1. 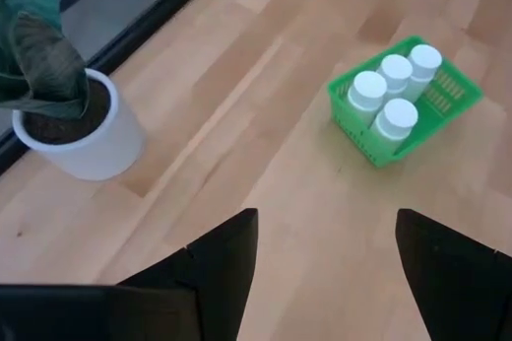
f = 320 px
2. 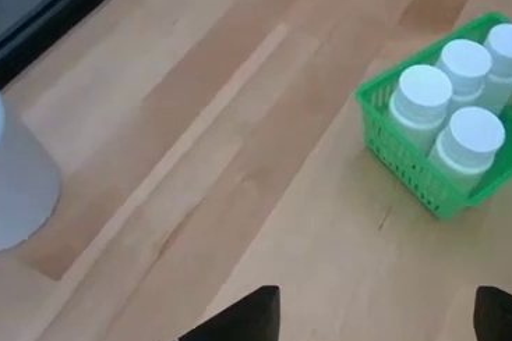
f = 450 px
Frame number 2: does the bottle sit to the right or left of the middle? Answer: right
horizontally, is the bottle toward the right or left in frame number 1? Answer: right
